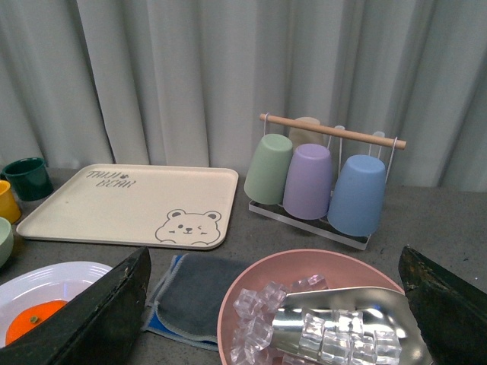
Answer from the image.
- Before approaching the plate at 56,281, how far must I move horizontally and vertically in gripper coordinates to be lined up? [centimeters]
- It's 27.2 centimeters left and 25.8 centimeters down.
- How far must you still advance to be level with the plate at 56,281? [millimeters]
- About 221 millimeters, forward only.
